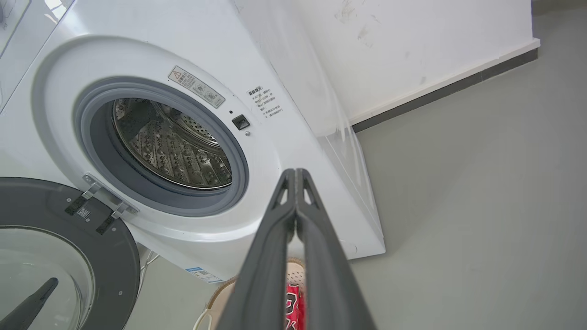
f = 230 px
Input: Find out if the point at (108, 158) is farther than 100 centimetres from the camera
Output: no
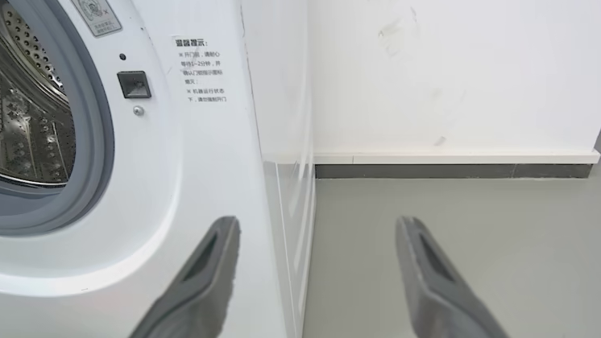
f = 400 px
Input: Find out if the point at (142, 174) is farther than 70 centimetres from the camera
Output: no
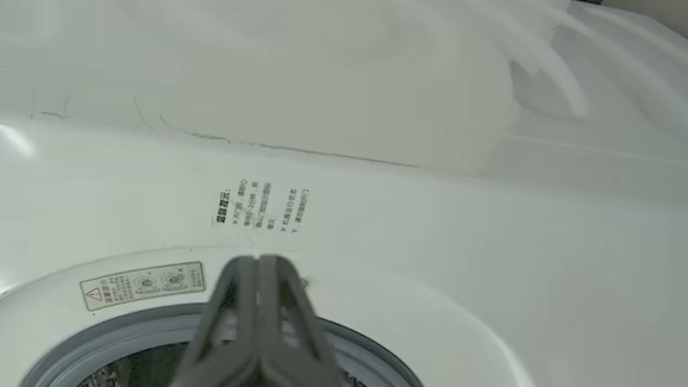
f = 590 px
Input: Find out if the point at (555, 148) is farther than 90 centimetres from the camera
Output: no
